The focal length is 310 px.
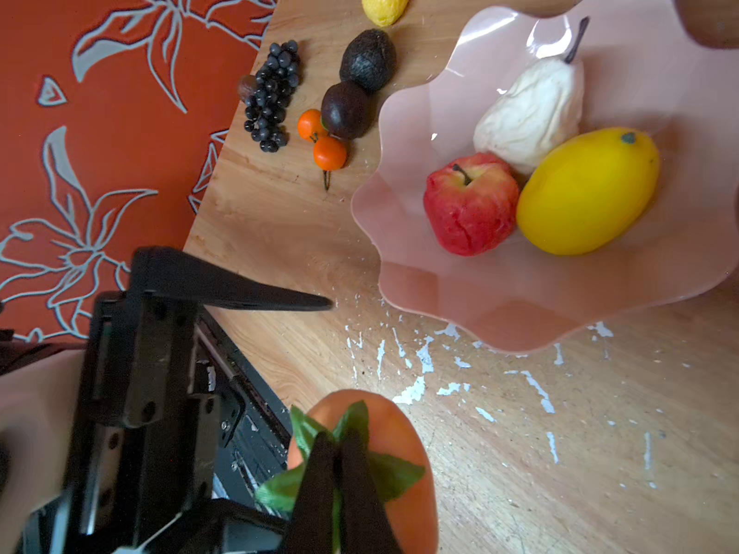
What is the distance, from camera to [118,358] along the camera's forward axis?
119mm

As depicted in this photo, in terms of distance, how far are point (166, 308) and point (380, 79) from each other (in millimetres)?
345

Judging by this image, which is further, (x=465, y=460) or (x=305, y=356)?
(x=305, y=356)

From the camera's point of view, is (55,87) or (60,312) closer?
(55,87)

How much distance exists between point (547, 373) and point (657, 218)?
0.120m

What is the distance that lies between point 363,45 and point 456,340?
1.041 feet

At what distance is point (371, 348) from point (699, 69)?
0.301 meters

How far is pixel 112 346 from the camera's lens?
12.0cm

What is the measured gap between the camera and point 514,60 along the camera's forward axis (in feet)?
0.882

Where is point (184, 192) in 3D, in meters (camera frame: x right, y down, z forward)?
(-0.406, -0.174, 0.638)

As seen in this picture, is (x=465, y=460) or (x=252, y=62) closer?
(x=465, y=460)

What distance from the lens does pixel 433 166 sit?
0.317 metres

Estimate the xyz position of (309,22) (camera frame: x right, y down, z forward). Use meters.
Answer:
(-0.105, -0.410, 0.512)

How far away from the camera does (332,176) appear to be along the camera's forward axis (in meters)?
0.418

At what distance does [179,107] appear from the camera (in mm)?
573

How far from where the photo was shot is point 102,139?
50.1cm

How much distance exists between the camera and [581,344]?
0.812 ft

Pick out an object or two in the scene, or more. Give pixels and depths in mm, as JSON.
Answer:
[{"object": "lemon", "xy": [586, 191], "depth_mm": 188}, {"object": "bowl", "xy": [504, 307], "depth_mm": 245}, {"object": "pear", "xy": [533, 110], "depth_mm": 219}, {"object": "apple", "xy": [470, 207], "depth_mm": 231}]
